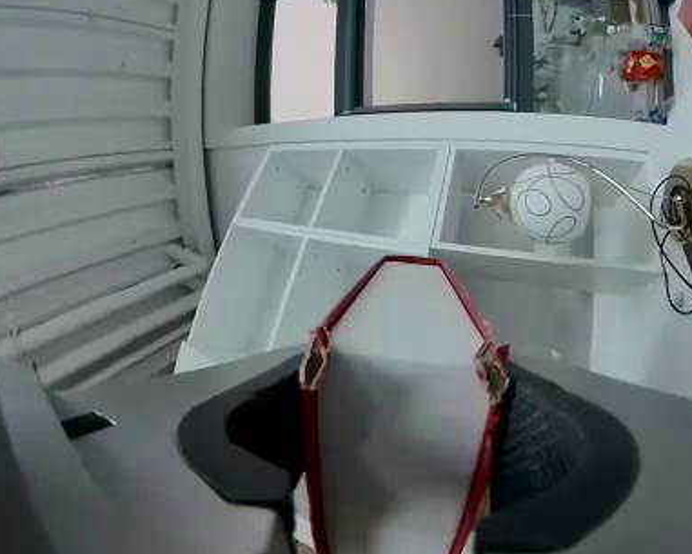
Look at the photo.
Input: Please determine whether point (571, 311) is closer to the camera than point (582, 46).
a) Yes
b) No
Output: a
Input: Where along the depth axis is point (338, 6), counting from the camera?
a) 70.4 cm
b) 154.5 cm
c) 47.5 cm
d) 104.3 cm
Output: d
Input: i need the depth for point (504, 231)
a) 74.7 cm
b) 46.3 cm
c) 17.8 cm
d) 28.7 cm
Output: a
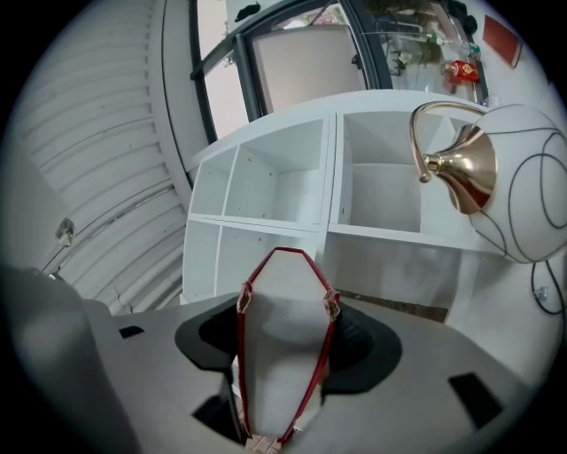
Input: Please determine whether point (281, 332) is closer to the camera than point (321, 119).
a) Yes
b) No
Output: a
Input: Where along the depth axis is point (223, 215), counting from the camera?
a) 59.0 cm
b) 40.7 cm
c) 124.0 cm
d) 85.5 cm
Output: b
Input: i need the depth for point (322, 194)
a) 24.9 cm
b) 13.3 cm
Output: a
